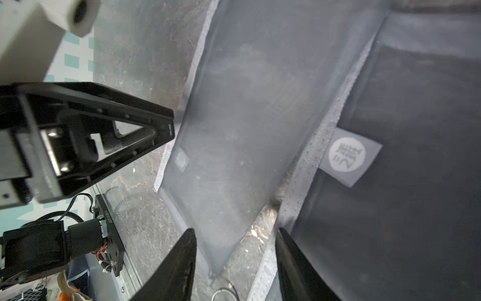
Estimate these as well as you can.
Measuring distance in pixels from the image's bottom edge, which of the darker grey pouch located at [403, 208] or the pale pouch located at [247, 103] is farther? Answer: The pale pouch
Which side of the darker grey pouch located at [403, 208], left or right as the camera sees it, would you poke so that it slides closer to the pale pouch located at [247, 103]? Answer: Right
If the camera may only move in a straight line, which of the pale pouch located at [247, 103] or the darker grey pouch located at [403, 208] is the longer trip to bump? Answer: The pale pouch
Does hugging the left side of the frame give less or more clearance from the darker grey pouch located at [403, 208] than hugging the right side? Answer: More
